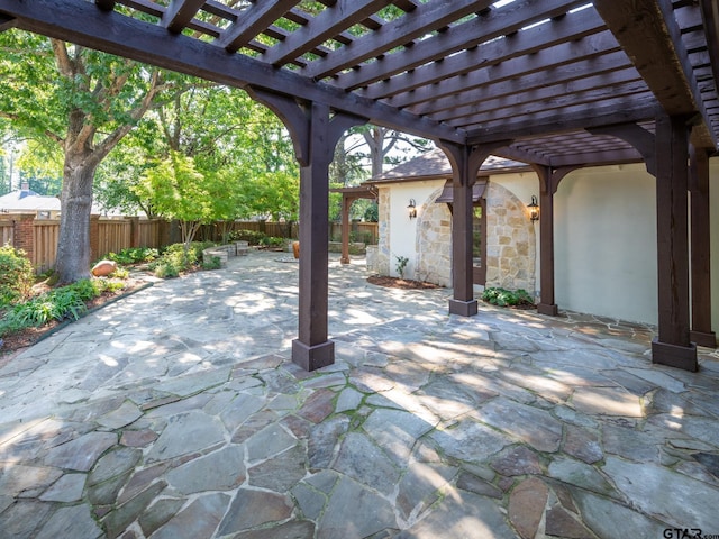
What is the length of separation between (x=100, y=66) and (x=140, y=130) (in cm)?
298

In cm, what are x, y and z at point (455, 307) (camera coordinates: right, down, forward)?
(158, 62, 595)

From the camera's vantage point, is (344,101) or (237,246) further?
(237,246)

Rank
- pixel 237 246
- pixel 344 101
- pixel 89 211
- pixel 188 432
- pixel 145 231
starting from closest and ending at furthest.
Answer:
pixel 188 432 < pixel 344 101 < pixel 89 211 < pixel 145 231 < pixel 237 246

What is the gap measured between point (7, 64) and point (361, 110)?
297 inches

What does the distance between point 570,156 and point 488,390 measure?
15.4 feet

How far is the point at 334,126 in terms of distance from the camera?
373 centimetres

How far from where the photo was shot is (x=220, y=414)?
2.77 meters

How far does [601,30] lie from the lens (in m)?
2.59

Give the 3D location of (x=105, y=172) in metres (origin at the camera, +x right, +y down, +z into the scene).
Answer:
(-11.67, -4.46, 16.64)

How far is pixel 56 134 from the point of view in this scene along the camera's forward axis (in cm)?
768

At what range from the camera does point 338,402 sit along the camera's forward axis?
2.95 m

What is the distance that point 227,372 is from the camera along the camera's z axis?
3566mm

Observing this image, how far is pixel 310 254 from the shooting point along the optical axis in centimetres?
361

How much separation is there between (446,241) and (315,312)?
6044 millimetres

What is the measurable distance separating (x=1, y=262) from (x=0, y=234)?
1.94 meters

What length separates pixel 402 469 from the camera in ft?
7.13

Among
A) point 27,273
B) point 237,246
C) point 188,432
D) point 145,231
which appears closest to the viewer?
point 188,432

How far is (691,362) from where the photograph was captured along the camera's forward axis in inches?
146

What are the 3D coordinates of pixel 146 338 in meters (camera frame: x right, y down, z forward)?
(-2.71, 0.88, 4.62)

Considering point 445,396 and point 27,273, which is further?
point 27,273

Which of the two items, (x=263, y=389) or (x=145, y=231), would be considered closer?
(x=263, y=389)

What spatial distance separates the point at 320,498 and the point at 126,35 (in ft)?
10.5
